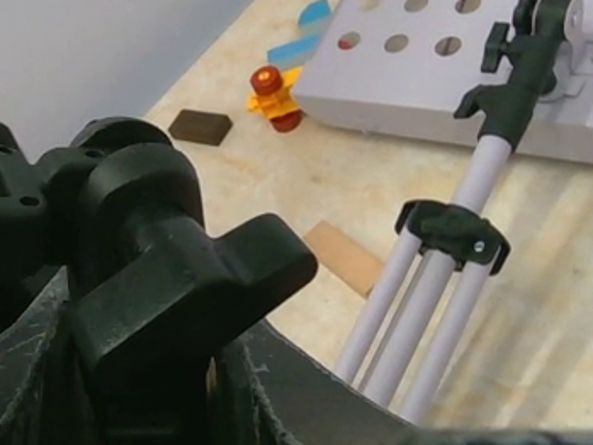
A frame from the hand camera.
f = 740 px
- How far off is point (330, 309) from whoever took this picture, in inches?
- Looks like 21.5 in.
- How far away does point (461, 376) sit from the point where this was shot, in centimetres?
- Estimated at 48.6 cm.
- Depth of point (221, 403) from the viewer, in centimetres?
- Depth: 10.5 cm.
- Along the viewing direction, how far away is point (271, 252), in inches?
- I'd say 4.0 in.
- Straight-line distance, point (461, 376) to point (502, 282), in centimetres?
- Just about 7.2 cm.
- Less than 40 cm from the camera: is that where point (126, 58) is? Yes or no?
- no
